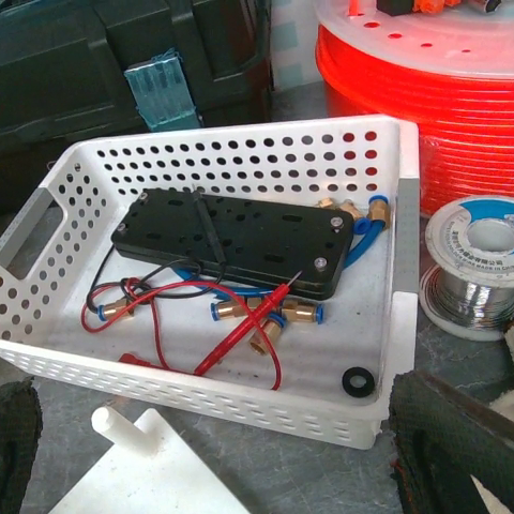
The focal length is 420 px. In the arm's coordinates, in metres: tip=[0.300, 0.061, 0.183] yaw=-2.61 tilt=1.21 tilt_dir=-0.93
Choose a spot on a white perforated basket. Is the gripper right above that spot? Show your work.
White perforated basket: pixel (301, 163)
Going straight down, the gripper lands: below the image
Gap right in the image ≈ 0.041 m
Gap up in the image ≈ 0.232 m
Image right, in the arm's axes = (cos(yaw), sin(yaw)) = (cos(-2.61), sin(-2.61)) = (-0.862, -0.507)
Image up, in the arm's axes = (-sin(yaw), cos(yaw)) = (0.507, -0.862)
Move = gap right × image right + gap up × image up = 0.041 × (-0.862, -0.507) + 0.232 × (0.507, -0.862) = (0.082, -0.221) m
Goal = tip + move = (0.300, 0.061) + (0.082, -0.221) = (0.382, -0.160) m
Length of the move = √(0.082² + (-0.221)²) = 0.236 m
Lined up (within 0.02 m)? 0.236 ≥ 0.02, so no
